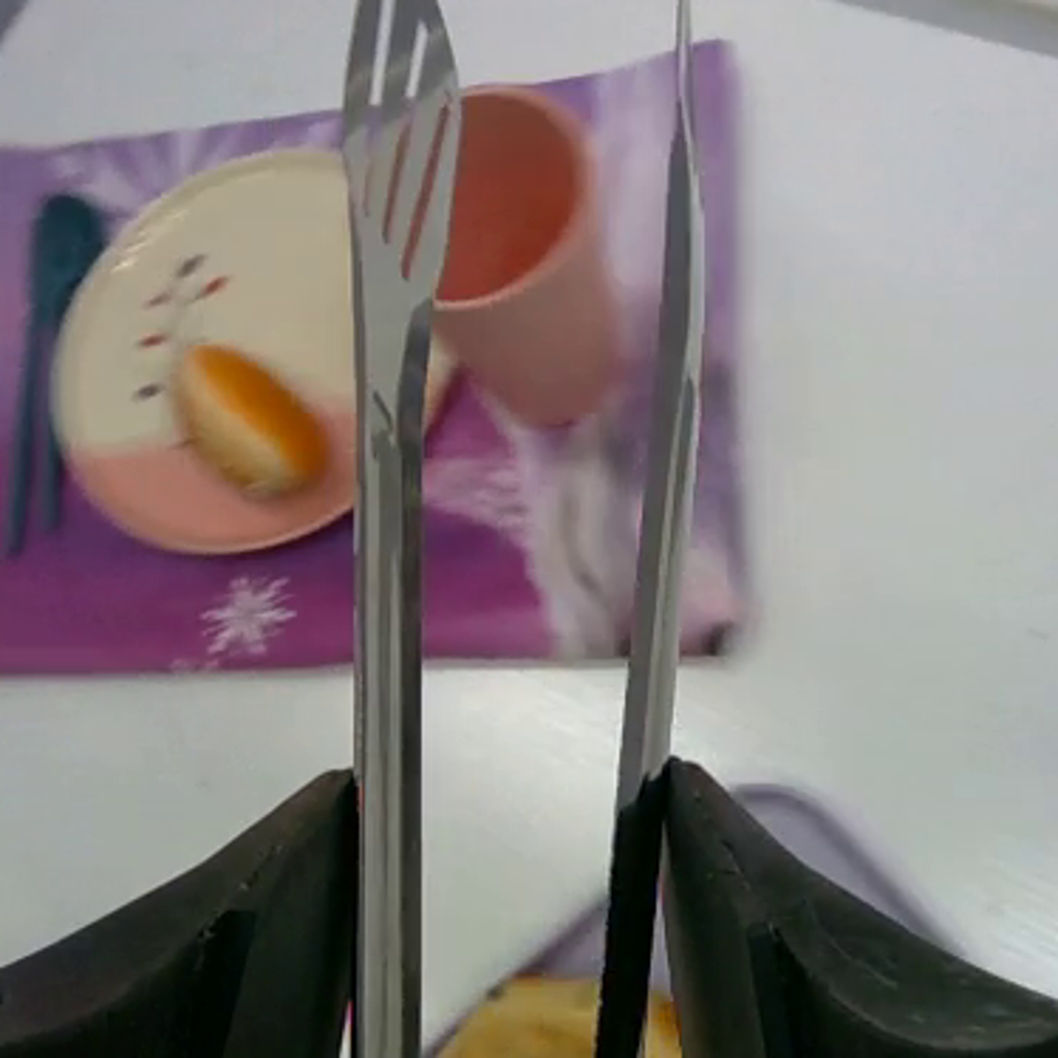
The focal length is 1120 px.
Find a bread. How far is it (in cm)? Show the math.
Position in the image: (253, 428)
Edge pixels: (179, 365), (309, 479)
Size in pixels = sqrt((309 - 179)^2 + (479 - 365)^2) = 173 px
True size ≈ 7.3 cm
Depth = focal length * true size / size in pixels = 1120 * 7.3 / 173 = 47.3 cm
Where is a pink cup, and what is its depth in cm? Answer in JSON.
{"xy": [524, 312], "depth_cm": 38.2}
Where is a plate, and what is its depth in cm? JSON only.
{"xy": [236, 258], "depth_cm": 54.3}
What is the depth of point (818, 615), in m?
0.447
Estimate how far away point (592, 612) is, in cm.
44.8
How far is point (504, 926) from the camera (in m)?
0.446
